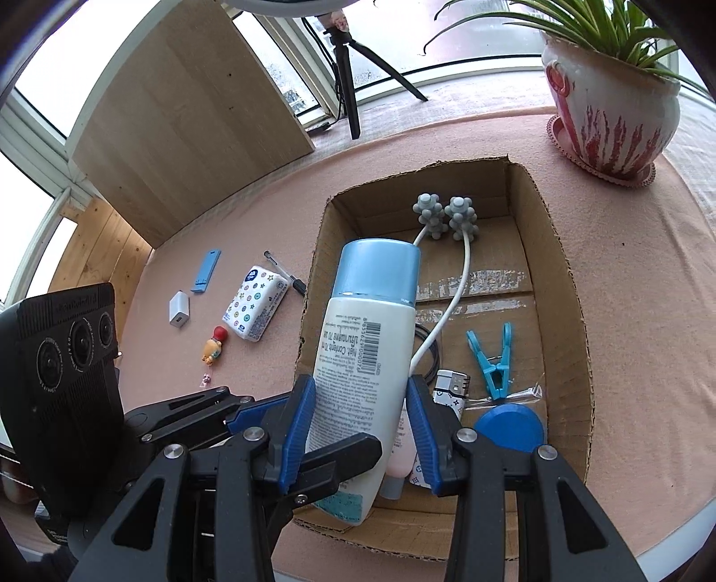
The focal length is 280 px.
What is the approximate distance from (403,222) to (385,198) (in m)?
0.032

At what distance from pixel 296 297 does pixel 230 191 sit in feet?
1.177

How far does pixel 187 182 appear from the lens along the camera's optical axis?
17.87 inches

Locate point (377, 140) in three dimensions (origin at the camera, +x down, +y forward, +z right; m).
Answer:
(-0.244, 0.341, 0.026)

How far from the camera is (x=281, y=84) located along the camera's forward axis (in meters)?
0.409

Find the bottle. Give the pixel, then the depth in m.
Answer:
(358, 340), 0.113 m

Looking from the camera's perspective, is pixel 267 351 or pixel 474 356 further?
pixel 267 351

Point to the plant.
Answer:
(613, 117)

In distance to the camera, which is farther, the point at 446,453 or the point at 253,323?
the point at 253,323

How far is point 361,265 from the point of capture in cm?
12.1

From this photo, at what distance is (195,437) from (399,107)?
0.519m

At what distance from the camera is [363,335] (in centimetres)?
11.3

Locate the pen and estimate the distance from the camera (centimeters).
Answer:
(287, 276), 30.8 centimeters

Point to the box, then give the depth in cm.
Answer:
(577, 314), 11.3 cm

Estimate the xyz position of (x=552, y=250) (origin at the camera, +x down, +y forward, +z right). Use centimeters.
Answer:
(-3.8, 14.0, 12.2)

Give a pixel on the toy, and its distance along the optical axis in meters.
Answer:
[214, 345], 0.298 meters

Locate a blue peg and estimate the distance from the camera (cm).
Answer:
[492,358], 17.2 cm

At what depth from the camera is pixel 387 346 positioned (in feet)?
0.370

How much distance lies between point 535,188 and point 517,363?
0.124 meters

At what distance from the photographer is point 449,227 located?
232 millimetres

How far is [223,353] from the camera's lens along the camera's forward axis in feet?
1.011

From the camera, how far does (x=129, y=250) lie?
57.3 cm

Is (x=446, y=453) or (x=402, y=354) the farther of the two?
(x=402, y=354)
